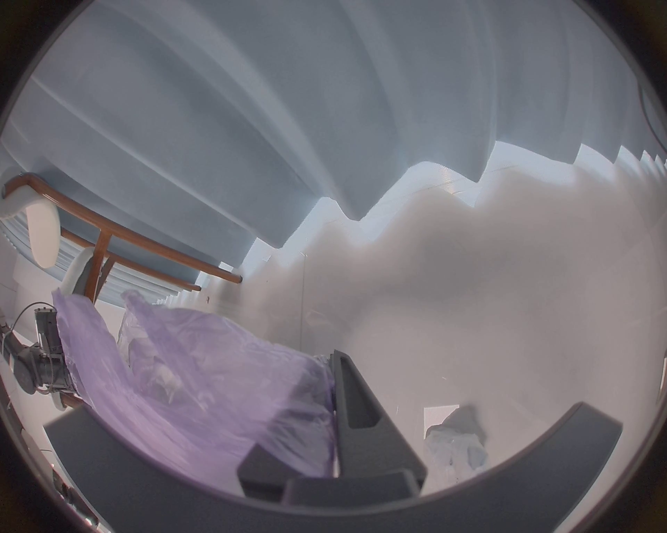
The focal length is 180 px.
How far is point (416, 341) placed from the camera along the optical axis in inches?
9.20

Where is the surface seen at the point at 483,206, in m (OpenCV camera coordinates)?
(0.261, -0.104, 0.246)

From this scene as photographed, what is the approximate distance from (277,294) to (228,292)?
255 millimetres

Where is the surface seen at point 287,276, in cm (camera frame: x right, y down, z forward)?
(-10.8, 2.3, 42.7)

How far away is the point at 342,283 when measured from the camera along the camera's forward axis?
0.340m

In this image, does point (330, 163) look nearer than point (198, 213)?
Yes

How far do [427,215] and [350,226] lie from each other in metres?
0.160

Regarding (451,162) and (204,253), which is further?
(204,253)

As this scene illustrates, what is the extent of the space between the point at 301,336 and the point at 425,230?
30.6cm

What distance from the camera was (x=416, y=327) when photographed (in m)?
0.242

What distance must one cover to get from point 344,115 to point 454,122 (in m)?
0.156

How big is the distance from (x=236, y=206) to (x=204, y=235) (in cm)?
18.0

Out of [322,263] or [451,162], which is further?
[322,263]

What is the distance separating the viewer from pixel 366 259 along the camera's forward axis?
1.087ft

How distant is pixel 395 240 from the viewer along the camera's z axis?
1.033 ft

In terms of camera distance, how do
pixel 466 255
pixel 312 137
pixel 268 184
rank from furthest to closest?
pixel 268 184 > pixel 466 255 > pixel 312 137

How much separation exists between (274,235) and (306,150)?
0.731 ft

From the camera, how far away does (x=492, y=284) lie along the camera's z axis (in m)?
0.204

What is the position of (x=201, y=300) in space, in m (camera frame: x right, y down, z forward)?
(-0.556, 0.143, 0.653)

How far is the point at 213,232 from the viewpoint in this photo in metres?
0.405

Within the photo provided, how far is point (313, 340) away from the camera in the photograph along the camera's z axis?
323 mm

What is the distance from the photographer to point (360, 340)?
27.9 cm

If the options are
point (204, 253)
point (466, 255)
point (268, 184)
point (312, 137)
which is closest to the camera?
point (312, 137)
